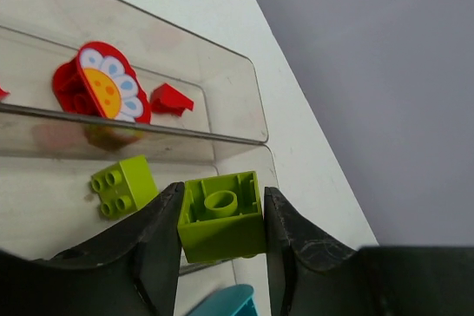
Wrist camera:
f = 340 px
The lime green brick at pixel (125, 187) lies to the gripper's left.
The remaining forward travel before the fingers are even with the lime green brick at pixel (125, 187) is 0.030 metres.
